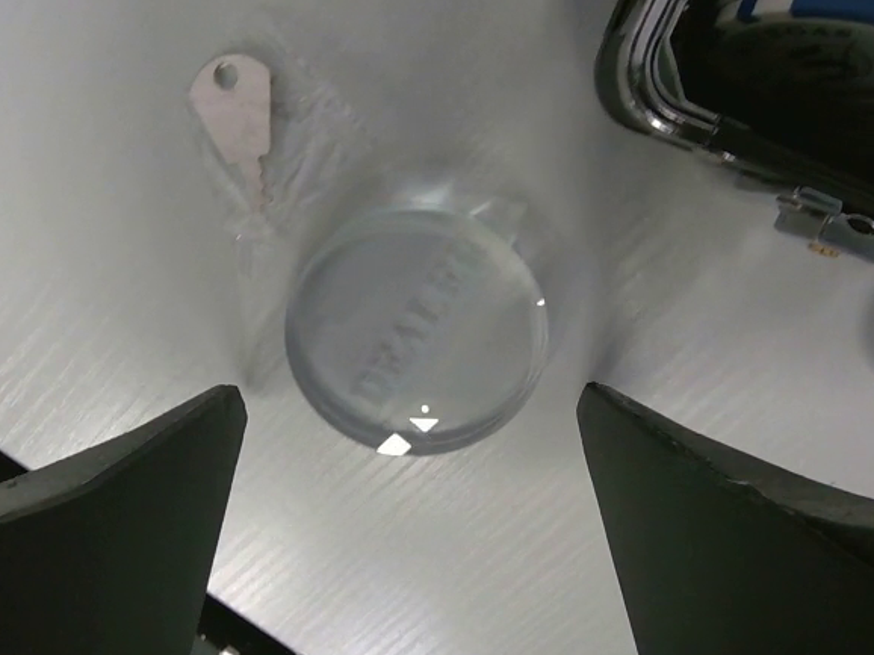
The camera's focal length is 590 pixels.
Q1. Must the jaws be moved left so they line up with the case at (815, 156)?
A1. no

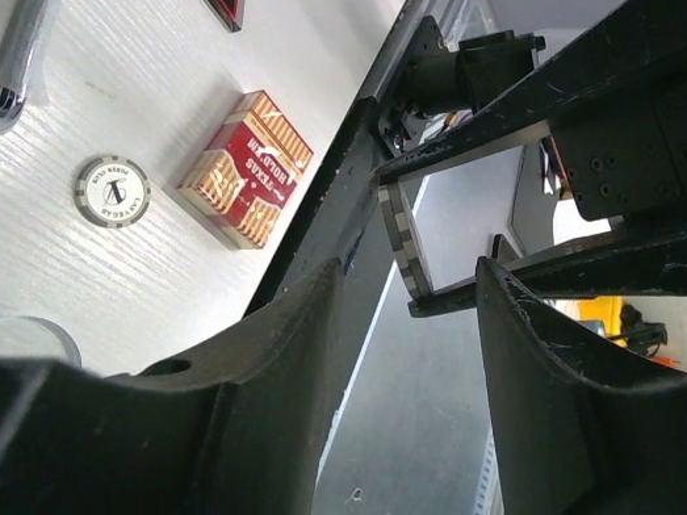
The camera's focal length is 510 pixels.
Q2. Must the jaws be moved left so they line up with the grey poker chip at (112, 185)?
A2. yes

